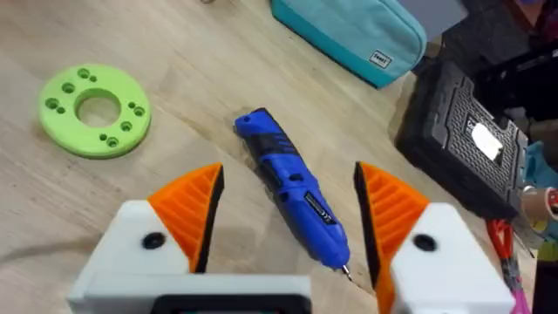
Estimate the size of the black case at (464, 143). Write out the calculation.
Actual size ≈ 22.6 cm
Opposite edges: (413, 95), (518, 194)
Size in the image = sqrt((518 - 413)^2 + (194 - 95)^2) = 144 px
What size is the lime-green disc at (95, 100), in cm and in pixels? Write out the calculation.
Actual size ≈ 8.8 cm
Opposite edges: (95, 64), (95, 158)
Size in the image = 158 - 64 = 94 px
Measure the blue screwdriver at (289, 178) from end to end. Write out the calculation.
Actual size ≈ 19.5 cm
Opposite edges: (252, 112), (339, 268)
Size in the image = sqrt((339 - 252)^2 + (268 - 112)^2) = 179 px
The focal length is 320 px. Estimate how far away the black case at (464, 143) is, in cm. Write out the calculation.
Depth = focal length * actual size / size in the image = 320 * 22.6 / 144 = 50.2 cm
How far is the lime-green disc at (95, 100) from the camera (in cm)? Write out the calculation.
Depth = focal length * actual size / size in the image = 320 * 8.8 / 94 = 30.0 cm
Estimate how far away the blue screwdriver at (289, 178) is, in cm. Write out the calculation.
Depth = focal length * actual size / size in the image = 320 * 19.5 / 179 = 34.9 cm
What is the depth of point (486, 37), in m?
2.586
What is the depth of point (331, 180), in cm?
42.0
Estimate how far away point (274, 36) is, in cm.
42.8
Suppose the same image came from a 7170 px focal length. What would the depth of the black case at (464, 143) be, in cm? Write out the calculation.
Depth = focal length * actual size / size in the image = 7170 * 22.6 / 144 = 1125.3 cm
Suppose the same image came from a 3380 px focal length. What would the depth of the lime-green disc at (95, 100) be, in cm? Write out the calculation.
Depth = focal length * actual size / size in the image = 3380 * 8.8 / 94 = 316.4 cm
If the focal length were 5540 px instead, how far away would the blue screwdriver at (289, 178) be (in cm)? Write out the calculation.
Depth = focal length * actual size / size in the image = 5540 * 19.5 / 179 = 603.5 cm
